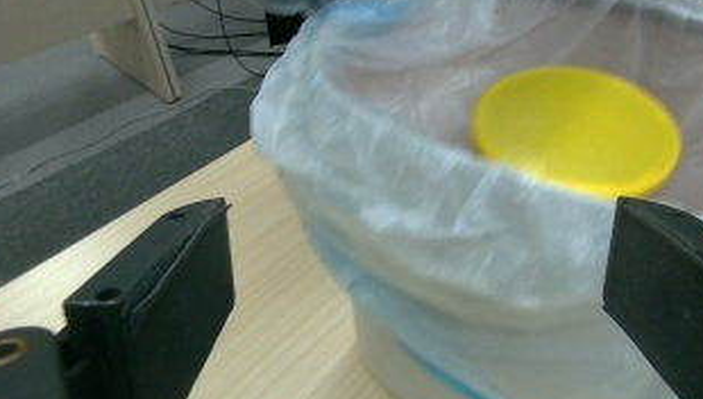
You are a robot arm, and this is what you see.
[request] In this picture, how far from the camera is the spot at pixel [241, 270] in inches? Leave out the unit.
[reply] 17
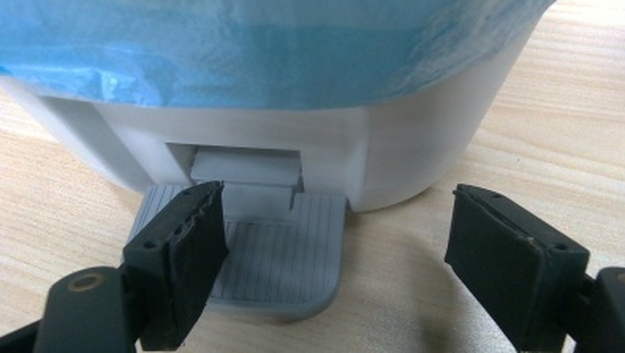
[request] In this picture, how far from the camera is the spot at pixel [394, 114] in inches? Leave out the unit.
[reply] 3
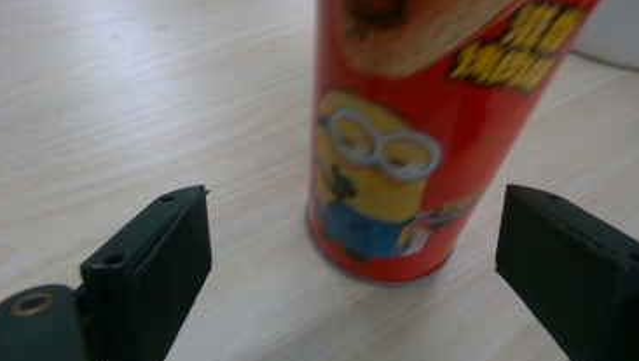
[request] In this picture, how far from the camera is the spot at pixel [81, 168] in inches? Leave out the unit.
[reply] 7
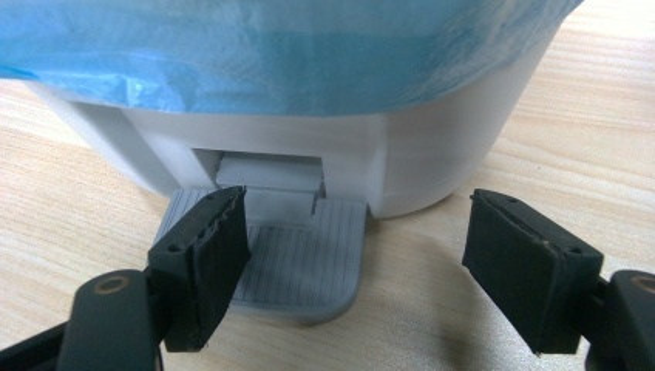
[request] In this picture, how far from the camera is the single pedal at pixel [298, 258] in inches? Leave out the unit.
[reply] 4
